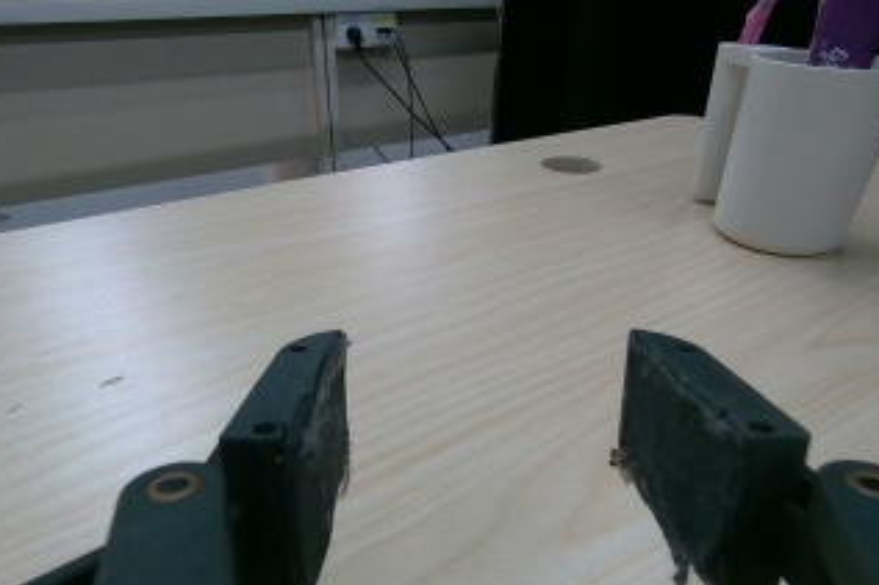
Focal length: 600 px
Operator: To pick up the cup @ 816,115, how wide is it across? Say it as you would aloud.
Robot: Ten centimetres
